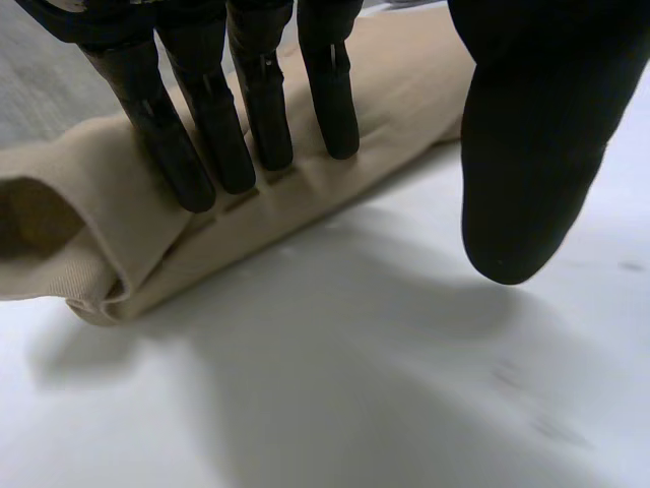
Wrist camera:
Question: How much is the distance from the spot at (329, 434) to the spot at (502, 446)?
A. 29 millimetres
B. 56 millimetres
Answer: B.

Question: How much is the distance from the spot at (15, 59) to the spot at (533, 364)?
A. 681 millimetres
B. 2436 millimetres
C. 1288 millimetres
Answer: A.

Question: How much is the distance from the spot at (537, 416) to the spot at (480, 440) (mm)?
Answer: 21 millimetres

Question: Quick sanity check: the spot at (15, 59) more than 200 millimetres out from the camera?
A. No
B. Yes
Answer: B.

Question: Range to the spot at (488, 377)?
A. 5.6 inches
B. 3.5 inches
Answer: A.

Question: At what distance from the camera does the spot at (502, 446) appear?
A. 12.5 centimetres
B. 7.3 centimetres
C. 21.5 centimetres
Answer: A.

